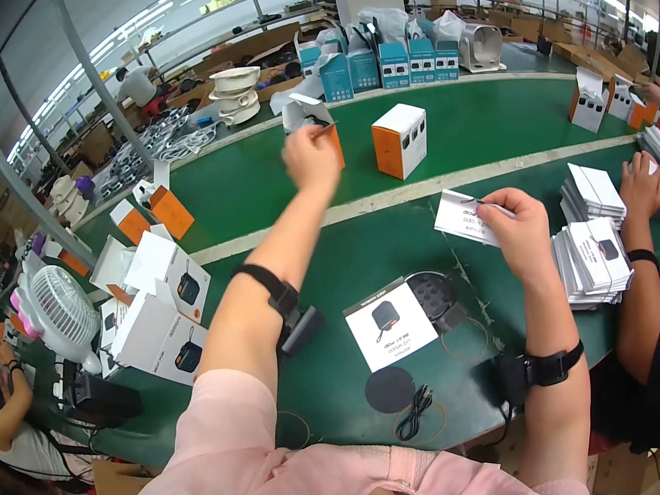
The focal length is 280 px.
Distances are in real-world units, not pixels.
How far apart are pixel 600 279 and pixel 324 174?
0.41 m

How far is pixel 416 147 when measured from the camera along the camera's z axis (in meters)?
0.49

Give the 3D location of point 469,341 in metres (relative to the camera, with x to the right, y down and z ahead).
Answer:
(0.186, 0.128, 0.323)

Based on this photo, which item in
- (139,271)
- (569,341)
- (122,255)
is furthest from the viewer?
(122,255)

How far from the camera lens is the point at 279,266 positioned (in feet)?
0.99

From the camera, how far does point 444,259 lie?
1.310 ft

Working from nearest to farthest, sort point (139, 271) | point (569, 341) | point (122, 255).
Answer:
1. point (569, 341)
2. point (139, 271)
3. point (122, 255)

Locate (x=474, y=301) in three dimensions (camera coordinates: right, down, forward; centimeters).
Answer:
(20.4, 7.8, 34.9)

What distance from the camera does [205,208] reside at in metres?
0.79

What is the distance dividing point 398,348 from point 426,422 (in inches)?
4.34

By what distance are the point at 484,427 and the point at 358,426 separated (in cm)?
16.4

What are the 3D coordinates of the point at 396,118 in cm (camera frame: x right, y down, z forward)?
(11.9, -23.3, 45.2)

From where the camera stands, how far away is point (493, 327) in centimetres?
32.1

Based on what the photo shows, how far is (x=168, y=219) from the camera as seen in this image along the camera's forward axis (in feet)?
1.76

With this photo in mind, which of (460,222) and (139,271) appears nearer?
(460,222)

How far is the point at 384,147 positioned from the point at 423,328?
12.74 inches

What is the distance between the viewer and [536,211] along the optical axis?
0.23 metres

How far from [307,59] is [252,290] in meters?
0.85

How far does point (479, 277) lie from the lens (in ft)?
1.21

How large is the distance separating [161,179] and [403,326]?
0.56 meters

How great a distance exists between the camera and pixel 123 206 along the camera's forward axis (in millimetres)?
547

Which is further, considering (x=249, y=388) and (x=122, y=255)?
(x=122, y=255)
